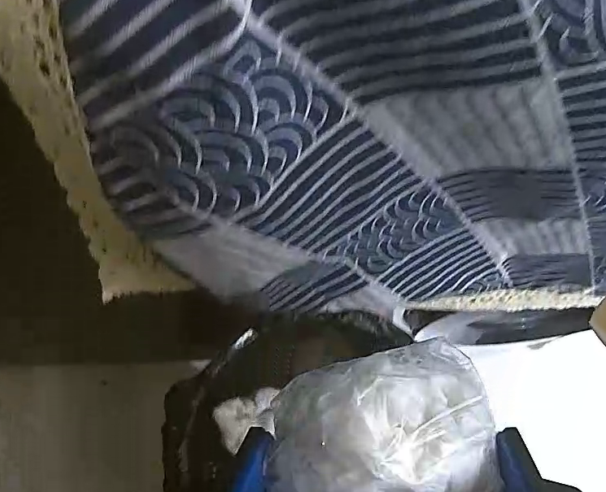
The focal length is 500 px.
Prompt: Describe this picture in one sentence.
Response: A gripper with blue fingers holds a clear plastic bundle with pale contents over a dark container, near a blue and white patterned cloth with cream lace edging.

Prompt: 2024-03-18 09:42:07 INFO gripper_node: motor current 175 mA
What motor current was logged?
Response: The logged motor current was 175 mA.

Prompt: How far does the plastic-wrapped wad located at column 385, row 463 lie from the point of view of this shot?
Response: About 3.6 in

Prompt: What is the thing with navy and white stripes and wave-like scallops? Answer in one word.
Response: Cloth

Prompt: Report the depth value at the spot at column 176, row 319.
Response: About 35.3 in

